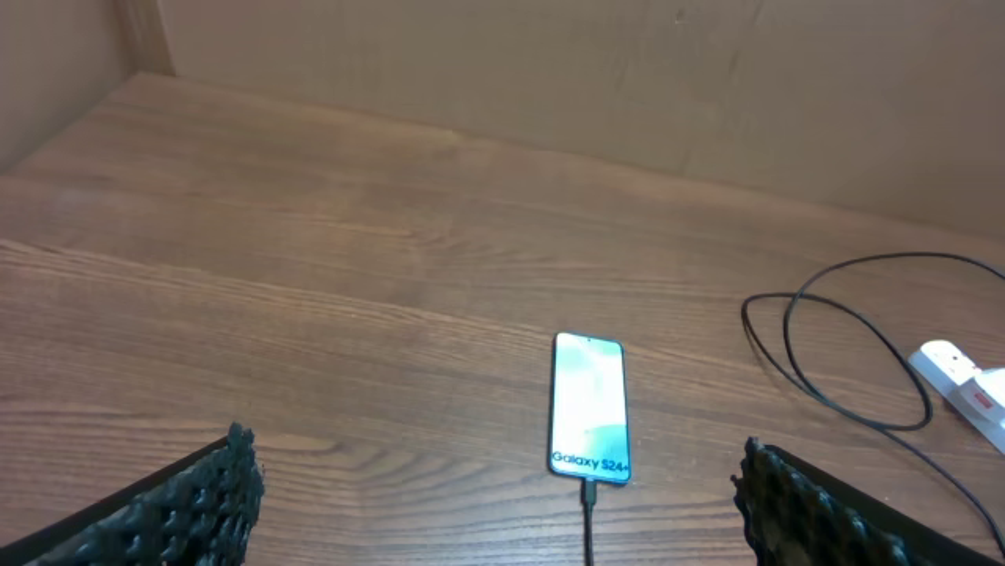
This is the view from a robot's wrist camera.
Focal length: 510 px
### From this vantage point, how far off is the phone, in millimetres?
~468 mm

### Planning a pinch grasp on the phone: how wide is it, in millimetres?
~74 mm

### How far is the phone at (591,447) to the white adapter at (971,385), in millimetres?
~453 mm

